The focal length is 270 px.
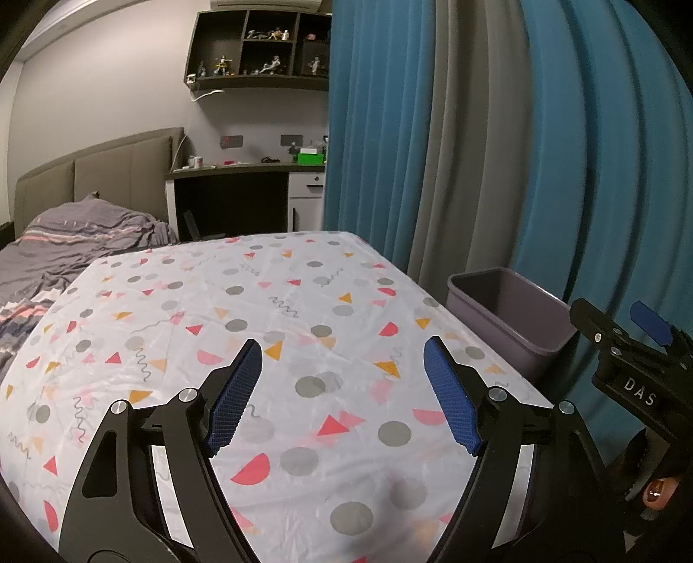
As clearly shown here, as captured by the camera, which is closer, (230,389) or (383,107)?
(230,389)

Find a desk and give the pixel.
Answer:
(242,173)

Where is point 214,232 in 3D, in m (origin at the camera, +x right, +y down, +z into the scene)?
(-0.881, -0.297, 1.627)

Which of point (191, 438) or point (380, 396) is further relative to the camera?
point (380, 396)

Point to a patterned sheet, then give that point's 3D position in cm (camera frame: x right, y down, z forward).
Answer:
(277, 329), at (-9.2, 7.4, 35.5)

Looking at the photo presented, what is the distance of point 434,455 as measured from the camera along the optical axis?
19.4 cm

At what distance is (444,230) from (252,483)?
0.653 m

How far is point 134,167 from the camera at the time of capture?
3.961 feet

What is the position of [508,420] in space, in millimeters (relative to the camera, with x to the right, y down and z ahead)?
(49, 43, 58)

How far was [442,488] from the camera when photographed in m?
0.161

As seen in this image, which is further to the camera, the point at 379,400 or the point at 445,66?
the point at 445,66

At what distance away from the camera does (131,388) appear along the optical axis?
0.208 meters

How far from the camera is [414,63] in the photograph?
580mm

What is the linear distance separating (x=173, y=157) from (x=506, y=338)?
1.929 meters

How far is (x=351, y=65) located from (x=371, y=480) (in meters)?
1.456

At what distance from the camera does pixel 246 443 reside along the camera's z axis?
192 mm

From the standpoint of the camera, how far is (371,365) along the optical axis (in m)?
0.307

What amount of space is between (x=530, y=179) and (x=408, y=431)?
0.563 m

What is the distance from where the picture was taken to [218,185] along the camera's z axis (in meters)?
1.479
